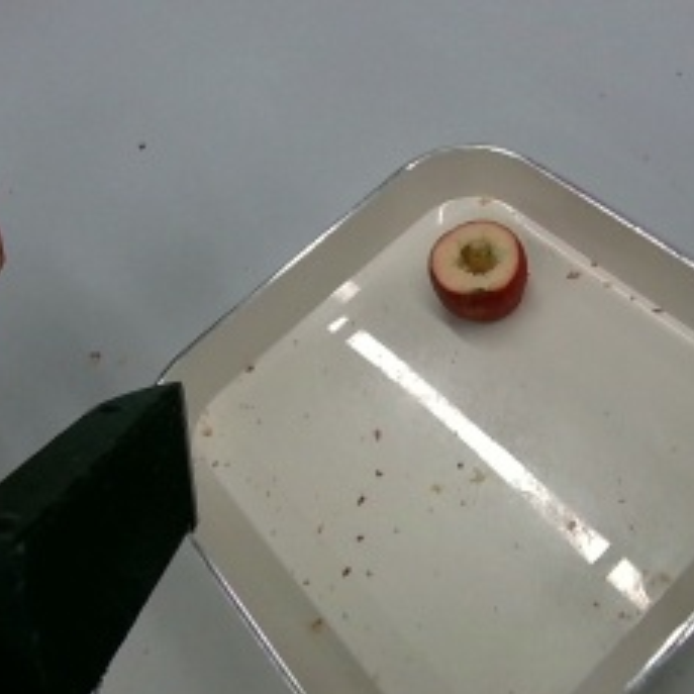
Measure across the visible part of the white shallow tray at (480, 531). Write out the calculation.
Real size ≈ 15.2 cm
Opposite edges: (309, 248), (672, 651)
Size in pixels = √((672 - 309)² + (651 - 248)²) = 542 px
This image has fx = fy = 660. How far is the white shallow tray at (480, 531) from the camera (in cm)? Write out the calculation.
Depth = focal length × real size / size in pixels = 660 × 15.2 / 542 = 18.5 cm
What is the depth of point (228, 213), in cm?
25.1
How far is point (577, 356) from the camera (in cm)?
19.3
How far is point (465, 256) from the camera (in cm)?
19.9
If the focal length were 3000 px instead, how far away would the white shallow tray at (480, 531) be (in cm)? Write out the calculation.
Depth = focal length × real size / size in pixels = 3000 × 15.2 / 542 = 84.1 cm
